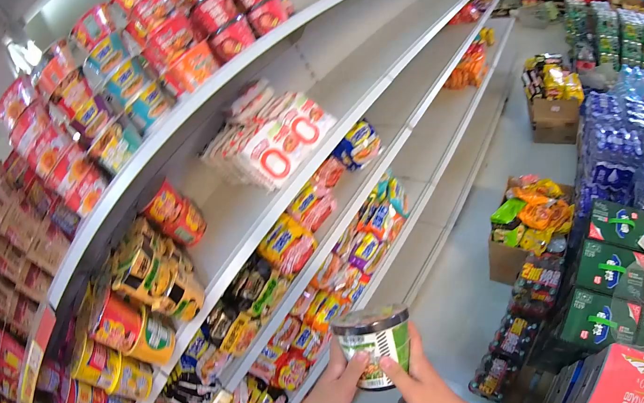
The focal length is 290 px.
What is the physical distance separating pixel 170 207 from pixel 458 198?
63.90 inches

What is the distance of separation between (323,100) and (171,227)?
0.84m

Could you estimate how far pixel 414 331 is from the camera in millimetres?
384

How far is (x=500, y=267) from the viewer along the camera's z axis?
1207 millimetres

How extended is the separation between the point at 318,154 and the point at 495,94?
2.13 meters

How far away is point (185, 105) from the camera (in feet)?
1.92

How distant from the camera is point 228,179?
0.99m

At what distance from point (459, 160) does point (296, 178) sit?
1517 mm

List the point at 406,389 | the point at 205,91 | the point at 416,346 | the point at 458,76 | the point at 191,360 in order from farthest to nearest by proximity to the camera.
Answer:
the point at 458,76 → the point at 191,360 → the point at 205,91 → the point at 416,346 → the point at 406,389

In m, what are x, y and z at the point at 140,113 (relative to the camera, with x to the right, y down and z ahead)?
(-0.544, -0.245, 0.699)

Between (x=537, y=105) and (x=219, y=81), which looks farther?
(x=537, y=105)

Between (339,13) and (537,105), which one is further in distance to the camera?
(537,105)

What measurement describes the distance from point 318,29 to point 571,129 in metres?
1.90

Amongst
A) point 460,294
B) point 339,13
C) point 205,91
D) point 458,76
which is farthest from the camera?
point 458,76

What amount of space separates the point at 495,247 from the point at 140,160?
1.35 metres

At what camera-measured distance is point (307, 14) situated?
28.72 inches

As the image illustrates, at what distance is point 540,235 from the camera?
93.4 cm

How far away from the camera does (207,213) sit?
1.02 metres

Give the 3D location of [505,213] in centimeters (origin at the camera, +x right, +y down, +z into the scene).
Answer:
(78.8, 6.0, 106.8)

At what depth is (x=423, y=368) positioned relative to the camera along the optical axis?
1.106 feet

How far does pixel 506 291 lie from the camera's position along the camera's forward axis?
50.20 inches

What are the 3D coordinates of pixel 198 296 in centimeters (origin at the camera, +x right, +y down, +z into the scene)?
(-31.7, 23.5, 65.4)
